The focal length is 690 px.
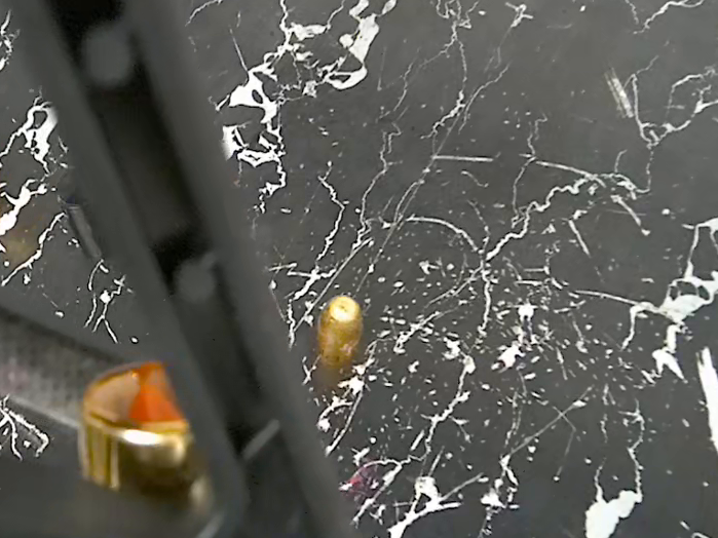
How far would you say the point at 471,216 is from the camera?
1.175ft

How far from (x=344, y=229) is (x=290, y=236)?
27 mm

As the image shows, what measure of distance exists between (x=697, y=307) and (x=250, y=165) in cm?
20.9

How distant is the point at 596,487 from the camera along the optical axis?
1.013ft

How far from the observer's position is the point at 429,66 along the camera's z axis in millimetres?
396

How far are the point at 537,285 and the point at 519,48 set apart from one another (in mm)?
130

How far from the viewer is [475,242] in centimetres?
35.2

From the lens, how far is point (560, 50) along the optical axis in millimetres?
406

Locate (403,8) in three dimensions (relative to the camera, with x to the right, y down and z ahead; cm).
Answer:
(1.9, -13.5, 41.2)

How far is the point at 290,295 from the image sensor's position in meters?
0.331

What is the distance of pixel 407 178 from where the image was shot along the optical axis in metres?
0.365

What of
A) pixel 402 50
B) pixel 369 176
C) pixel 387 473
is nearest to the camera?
pixel 387 473

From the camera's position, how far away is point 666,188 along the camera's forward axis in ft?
1.226

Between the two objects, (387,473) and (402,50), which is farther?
(402,50)

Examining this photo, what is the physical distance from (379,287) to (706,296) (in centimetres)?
13.8

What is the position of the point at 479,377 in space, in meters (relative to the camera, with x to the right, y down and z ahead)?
(0.048, 0.045, 0.324)

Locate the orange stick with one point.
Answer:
[144,398]
